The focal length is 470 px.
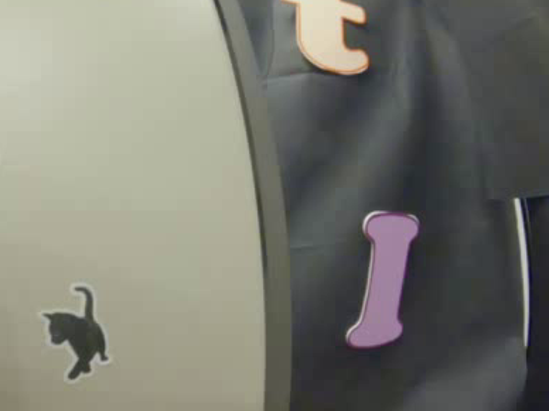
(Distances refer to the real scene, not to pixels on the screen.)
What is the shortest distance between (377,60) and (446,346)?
2.251 ft

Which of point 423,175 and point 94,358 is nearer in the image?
point 94,358

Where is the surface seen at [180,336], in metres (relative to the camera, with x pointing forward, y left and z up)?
(0.277, 0.058, -0.096)

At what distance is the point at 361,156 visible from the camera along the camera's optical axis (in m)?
0.924

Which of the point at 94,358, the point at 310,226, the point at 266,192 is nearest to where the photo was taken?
the point at 94,358

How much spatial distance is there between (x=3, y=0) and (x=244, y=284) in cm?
28.5

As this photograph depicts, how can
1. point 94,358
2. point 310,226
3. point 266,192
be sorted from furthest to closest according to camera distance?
point 310,226 > point 266,192 > point 94,358

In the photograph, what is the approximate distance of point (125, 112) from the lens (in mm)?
282

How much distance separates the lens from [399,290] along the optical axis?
0.899 metres

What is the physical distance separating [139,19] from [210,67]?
0.212ft

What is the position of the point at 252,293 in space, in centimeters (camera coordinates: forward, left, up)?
(30.7, 1.4, -6.7)

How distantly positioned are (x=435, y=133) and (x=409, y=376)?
1.858 feet

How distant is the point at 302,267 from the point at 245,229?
1.899ft

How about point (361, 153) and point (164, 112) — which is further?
point (361, 153)

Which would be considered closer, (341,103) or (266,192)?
(266,192)

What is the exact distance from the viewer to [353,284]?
88.5 cm

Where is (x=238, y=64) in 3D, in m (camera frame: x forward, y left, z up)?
(0.331, 0.018, 0.120)

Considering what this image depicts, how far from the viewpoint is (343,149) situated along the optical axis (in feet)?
3.019

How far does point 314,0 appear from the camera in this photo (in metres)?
0.973

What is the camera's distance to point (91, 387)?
24.1cm

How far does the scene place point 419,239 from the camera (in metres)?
0.918

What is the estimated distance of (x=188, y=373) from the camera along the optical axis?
0.276m

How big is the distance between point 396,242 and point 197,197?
690 millimetres
